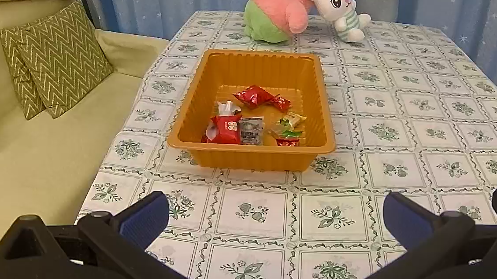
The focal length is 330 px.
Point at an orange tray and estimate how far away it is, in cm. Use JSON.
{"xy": [291, 75], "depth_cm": 61.8}
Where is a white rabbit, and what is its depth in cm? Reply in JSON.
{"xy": [333, 1], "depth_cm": 75.2}
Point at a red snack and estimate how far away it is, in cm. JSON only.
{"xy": [254, 95], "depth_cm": 55.6}
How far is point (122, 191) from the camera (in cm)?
40.8
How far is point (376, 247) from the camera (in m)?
0.360
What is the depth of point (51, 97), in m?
1.037
